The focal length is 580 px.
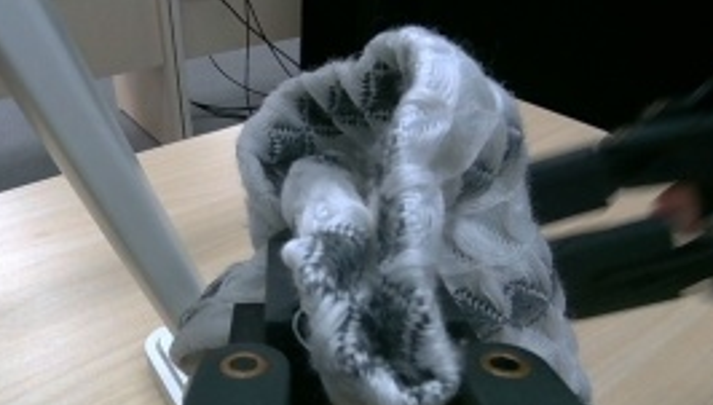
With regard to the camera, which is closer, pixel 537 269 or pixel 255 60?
pixel 537 269

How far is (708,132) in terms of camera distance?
0.199 m

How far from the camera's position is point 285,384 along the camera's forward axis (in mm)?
66

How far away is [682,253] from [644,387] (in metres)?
0.199

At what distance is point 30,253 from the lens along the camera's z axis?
0.390 meters

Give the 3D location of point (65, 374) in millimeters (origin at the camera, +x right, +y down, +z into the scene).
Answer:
(-160, 94, 299)

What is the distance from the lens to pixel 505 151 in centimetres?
10.0

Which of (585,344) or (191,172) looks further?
(191,172)

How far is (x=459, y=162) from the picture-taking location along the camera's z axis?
0.092 meters

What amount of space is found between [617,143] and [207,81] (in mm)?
2274

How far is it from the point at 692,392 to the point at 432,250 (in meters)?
0.312

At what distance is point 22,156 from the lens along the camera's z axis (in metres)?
1.865

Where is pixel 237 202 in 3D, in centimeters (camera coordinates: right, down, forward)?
(-9.7, 0.0, 46.4)

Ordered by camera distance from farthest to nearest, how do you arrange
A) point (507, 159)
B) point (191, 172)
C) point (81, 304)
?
point (191, 172) > point (81, 304) > point (507, 159)

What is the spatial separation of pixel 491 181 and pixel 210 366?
5.5 centimetres

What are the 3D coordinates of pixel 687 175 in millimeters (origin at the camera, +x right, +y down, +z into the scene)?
(109, -9, 206)

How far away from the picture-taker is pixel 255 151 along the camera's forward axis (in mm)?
100

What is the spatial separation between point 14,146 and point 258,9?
0.992 meters

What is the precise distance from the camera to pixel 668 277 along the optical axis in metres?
0.162

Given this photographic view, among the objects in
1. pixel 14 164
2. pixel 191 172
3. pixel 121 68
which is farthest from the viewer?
pixel 14 164

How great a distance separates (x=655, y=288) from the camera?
16.6 centimetres

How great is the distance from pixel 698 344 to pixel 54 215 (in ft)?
1.462

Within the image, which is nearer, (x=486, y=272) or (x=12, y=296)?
(x=486, y=272)
